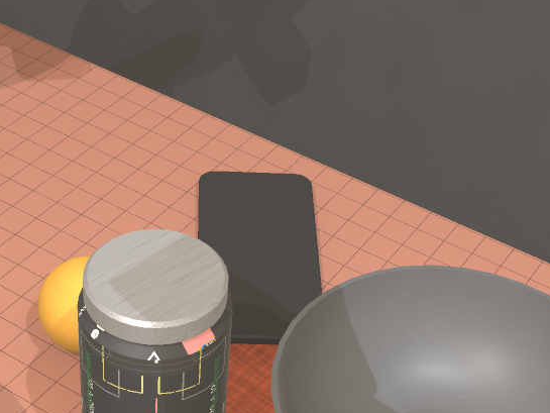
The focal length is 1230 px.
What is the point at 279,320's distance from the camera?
2.429 feet

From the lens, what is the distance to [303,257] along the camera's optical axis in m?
0.786

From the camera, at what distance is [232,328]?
2.401 feet

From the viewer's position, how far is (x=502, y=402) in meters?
0.701

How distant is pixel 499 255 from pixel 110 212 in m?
0.260

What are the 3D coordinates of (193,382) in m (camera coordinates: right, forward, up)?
(-0.039, 0.588, -0.084)

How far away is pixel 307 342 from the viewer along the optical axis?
0.676 m

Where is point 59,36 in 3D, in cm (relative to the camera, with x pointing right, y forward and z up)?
(-21.0, 119.8, 16.4)

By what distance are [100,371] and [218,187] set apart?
0.269 meters

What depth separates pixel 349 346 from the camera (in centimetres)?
69.9

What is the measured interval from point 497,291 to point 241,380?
6.14 inches

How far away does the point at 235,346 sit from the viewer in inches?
28.82

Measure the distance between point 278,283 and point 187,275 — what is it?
18.5 cm

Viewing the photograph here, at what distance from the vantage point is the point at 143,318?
0.562m
